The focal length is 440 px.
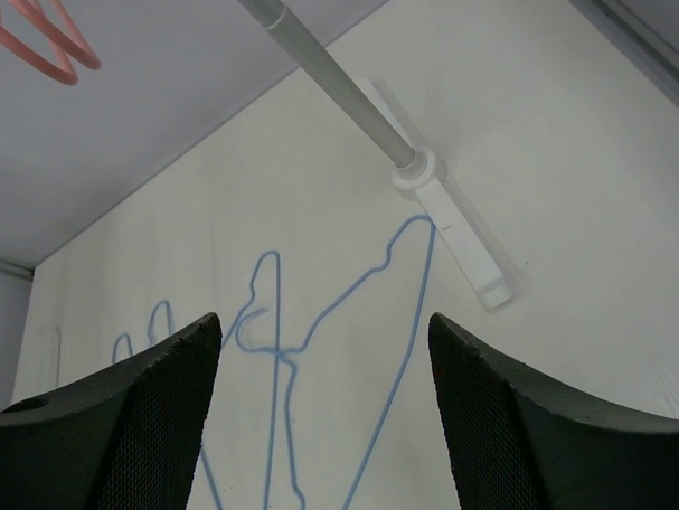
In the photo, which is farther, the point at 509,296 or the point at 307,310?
the point at 307,310

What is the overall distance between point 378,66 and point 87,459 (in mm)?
651

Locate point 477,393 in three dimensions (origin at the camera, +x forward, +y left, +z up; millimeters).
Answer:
(101, -32, -32)

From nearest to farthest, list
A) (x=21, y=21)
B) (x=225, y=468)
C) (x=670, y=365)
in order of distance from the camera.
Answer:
1. (x=670, y=365)
2. (x=225, y=468)
3. (x=21, y=21)

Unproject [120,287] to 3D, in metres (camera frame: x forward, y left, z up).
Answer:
(0.769, 0.390, -0.059)

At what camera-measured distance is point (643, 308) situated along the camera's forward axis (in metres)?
0.35

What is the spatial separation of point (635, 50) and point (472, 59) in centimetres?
17.3

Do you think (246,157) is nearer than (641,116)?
No

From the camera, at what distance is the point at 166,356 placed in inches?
3.94

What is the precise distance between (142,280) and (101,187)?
0.896ft

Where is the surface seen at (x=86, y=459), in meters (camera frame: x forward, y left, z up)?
(0.065, 0.039, -0.031)

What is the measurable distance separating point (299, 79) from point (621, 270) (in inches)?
21.93

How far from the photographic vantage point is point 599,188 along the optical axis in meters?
0.41

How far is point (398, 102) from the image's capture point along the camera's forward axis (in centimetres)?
58.6

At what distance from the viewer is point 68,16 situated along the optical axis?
60.4 centimetres

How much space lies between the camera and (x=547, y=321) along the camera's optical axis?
0.39m

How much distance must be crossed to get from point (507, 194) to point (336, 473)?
13.07 inches

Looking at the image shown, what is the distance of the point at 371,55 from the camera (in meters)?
0.65

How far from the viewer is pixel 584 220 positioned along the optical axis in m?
0.40

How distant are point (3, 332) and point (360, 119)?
0.95 m

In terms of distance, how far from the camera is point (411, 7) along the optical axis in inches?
25.53

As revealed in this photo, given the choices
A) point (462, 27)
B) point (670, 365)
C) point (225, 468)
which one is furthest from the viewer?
point (462, 27)

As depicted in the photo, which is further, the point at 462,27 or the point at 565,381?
the point at 462,27
